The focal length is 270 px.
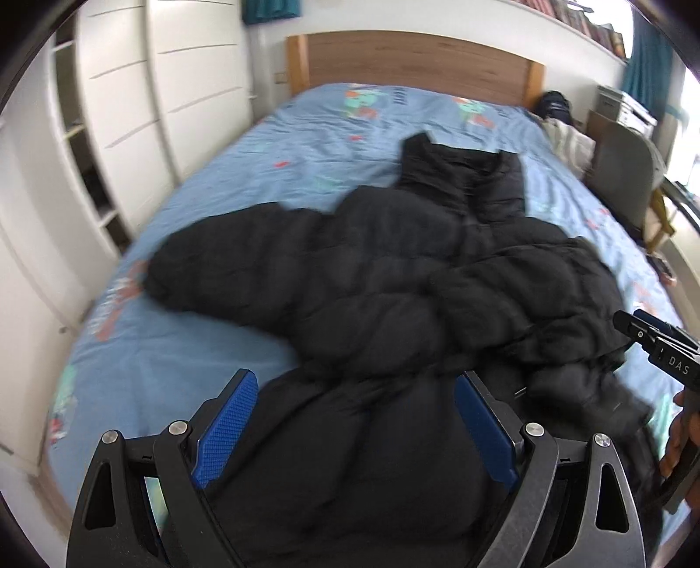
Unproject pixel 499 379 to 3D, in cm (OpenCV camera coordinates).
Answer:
(13.0, 7.3, 20.9)

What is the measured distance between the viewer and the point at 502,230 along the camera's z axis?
36.2 centimetres

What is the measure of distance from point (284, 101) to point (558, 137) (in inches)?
67.73

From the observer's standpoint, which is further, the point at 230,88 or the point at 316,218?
the point at 230,88

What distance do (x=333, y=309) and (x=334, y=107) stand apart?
1.21 m

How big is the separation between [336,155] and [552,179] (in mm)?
720

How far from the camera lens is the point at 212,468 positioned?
6.1cm

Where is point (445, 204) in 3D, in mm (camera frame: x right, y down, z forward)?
(155, -160, 423)

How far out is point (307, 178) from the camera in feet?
1.90

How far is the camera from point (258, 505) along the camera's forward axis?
0.16 meters

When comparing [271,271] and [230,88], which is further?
[230,88]

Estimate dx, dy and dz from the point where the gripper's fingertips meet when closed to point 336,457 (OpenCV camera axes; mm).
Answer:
(-14, 87, 50)

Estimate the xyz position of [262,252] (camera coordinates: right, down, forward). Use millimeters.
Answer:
(-120, -60, 333)

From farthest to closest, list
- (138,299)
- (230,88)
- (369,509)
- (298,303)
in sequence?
1. (230,88)
2. (138,299)
3. (298,303)
4. (369,509)

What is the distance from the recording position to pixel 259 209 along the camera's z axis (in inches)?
14.99

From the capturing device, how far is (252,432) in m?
0.19

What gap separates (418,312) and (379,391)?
0.08 metres

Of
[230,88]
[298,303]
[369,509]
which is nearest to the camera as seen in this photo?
[369,509]

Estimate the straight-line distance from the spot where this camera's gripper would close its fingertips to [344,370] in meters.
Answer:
0.11

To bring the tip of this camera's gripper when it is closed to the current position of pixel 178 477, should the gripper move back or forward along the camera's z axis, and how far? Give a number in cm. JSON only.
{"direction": "back", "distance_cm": 8.6}

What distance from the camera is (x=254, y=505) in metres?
0.16

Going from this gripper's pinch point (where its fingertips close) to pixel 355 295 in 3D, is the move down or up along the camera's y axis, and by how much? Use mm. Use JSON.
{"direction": "up", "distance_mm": 38}

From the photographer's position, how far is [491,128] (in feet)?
3.03

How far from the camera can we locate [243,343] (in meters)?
0.31

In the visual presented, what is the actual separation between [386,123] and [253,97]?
110.5 cm

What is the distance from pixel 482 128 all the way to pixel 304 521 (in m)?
1.34
